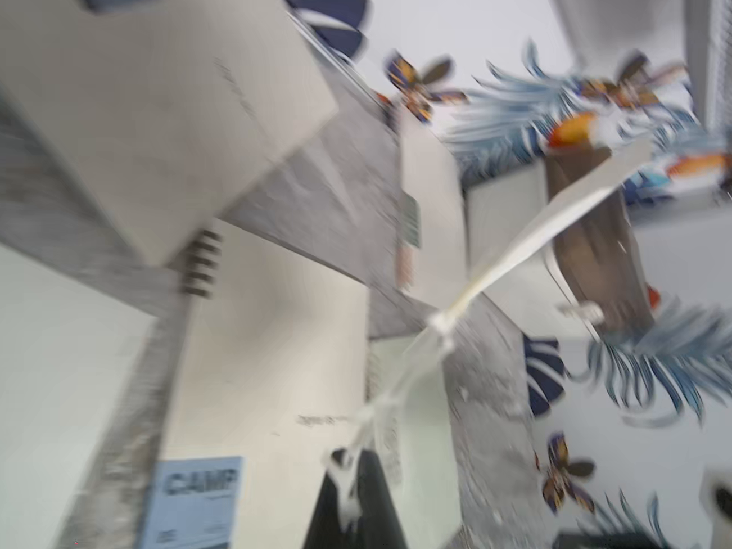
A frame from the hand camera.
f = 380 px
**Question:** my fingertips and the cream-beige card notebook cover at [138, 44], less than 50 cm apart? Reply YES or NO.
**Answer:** YES.

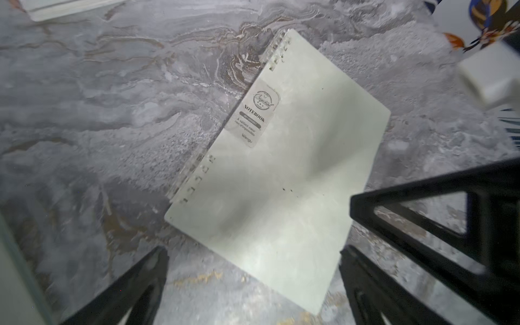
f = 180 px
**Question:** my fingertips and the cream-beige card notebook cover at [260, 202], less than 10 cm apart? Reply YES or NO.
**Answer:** YES.

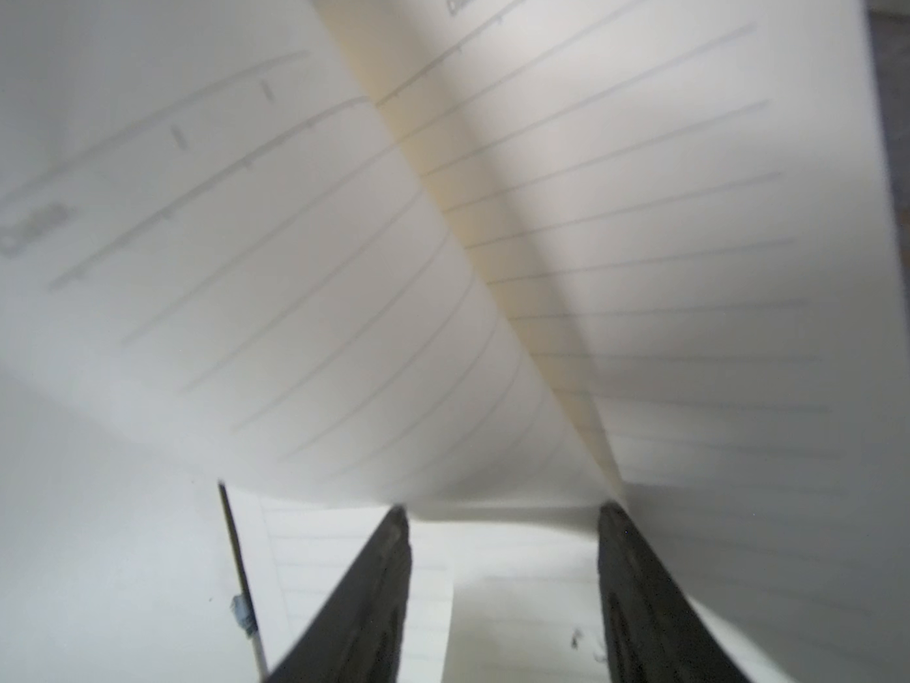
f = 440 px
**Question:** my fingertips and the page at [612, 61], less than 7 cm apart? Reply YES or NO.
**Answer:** NO.

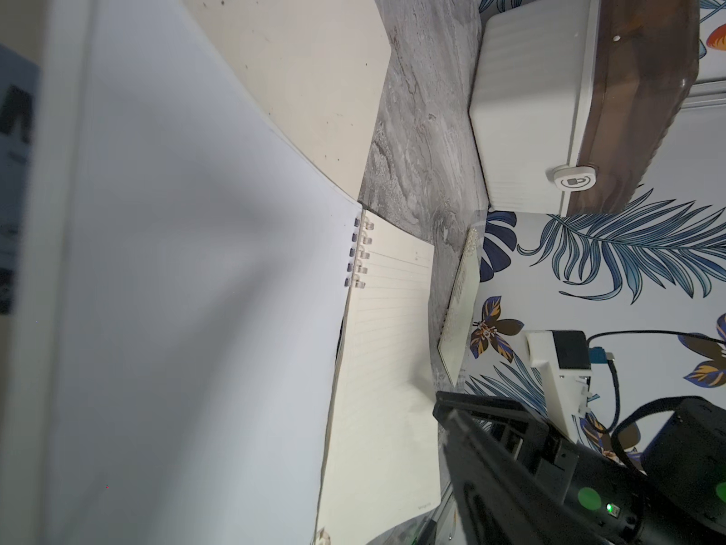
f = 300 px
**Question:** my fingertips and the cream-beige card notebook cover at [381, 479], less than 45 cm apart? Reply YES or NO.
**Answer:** YES.

